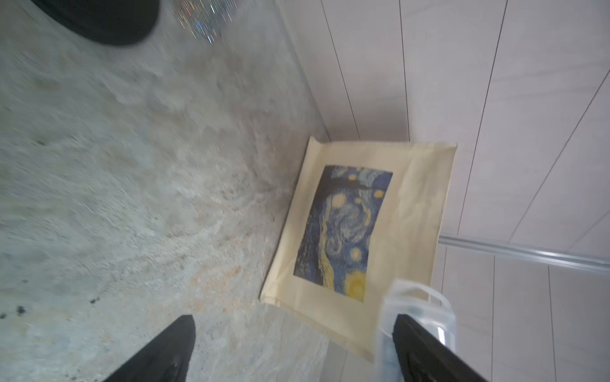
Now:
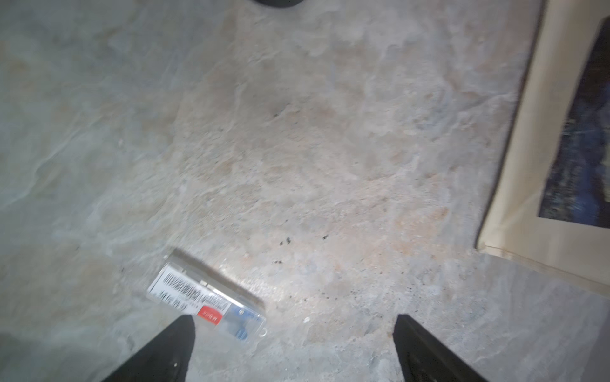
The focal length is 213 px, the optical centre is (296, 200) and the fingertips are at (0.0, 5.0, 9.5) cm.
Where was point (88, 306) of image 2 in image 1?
out of view
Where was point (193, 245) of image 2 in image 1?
out of view
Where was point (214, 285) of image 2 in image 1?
out of view
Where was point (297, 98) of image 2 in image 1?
[86, 135]
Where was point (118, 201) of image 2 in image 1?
out of view
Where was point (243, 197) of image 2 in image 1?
out of view
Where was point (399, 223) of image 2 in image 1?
[196, 280]
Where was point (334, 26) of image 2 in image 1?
[153, 87]
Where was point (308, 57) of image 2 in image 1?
[114, 101]
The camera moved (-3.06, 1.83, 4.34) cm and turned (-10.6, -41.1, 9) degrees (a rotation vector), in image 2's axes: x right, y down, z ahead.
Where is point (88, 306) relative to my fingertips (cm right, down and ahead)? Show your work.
Same point in image 1: out of view, so can't triangulate
Depth by eye ~ 20.1 cm
Right of the camera ~ -19.7 cm
Down from the camera ~ 9.3 cm
Offset = (right, down, depth) - fingertips = (-19.7, 9.3, 20.1) - (0.0, 5.0, 9.5) = (-19.7, 4.3, 10.6) cm
Between the fingers? no
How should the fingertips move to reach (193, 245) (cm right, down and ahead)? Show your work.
Same point in image 1: out of view, so can't triangulate
Depth by eye ~ 21.9 cm
Right of the camera ~ -10.5 cm
Down from the camera ~ 4.3 cm
Offset = (right, down, depth) - fingertips = (-10.5, 4.3, 21.9) - (0.0, 5.0, 9.5) = (-10.5, -0.7, 12.4) cm
Between the fingers? no
